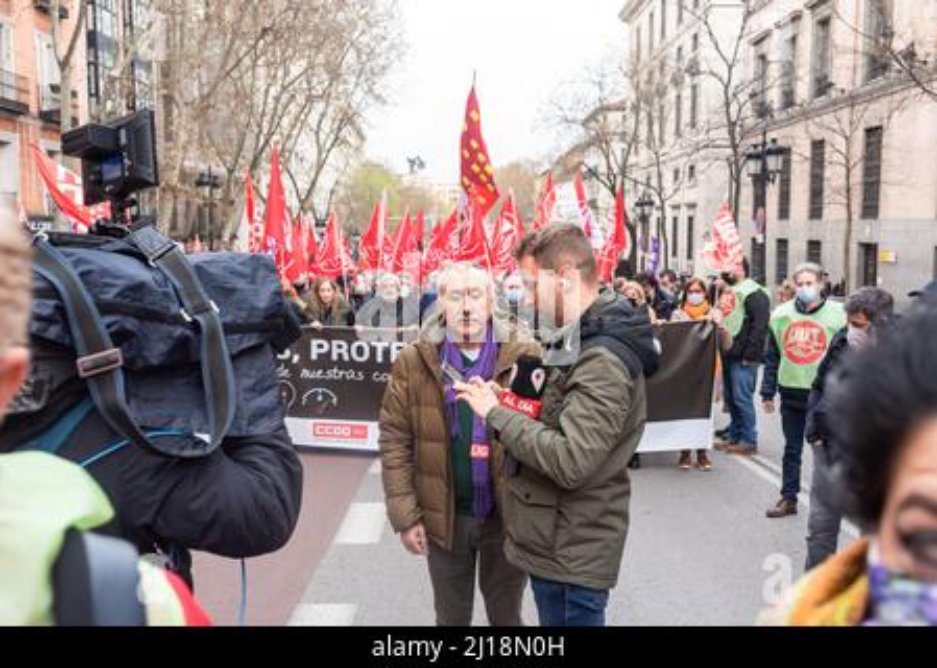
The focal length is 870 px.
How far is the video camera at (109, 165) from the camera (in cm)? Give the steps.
Edge pixels: (126, 114), (125, 223)
Actual size ≈ 23.7 cm
Size in pixels = sqrt((126 - 125)^2 + (223 - 114)^2) = 109 px
Depth = focal length * actual size / size in pixels = 870 * 23.7 / 109 = 189.2 cm
